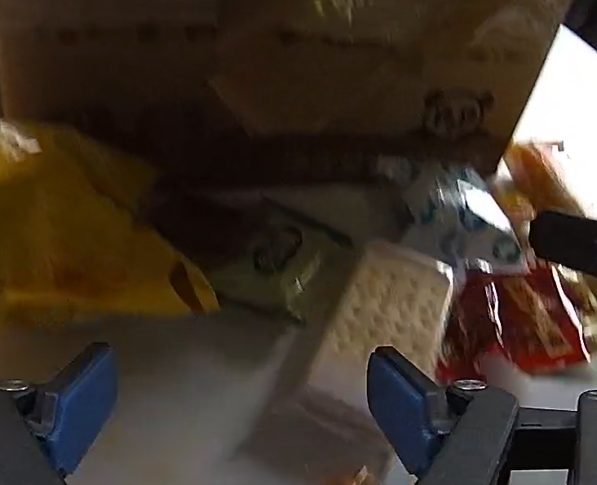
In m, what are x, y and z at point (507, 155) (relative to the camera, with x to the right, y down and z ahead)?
(0.137, -0.055, 0.380)

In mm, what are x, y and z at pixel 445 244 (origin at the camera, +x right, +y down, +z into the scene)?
(72, 2, 294)

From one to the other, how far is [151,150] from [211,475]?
6.19 inches

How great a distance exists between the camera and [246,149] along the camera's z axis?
30.4cm

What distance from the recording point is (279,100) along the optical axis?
286 mm

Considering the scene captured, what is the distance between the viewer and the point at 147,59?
0.25m

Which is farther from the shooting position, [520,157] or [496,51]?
[520,157]

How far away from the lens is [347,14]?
25.8 cm

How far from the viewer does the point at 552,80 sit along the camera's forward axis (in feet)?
1.74

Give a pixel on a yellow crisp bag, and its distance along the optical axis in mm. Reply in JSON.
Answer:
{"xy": [24, 249], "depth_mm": 185}

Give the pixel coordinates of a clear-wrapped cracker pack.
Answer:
(386, 305)

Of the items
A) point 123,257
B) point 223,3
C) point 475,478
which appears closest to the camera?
point 475,478

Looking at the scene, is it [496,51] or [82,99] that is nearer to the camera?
[82,99]

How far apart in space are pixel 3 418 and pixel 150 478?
0.13m

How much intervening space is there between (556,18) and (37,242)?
28.1 cm

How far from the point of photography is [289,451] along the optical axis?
0.22 metres

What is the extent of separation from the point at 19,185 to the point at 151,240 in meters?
0.05

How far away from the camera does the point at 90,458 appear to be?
0.658ft

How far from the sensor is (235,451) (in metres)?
0.22
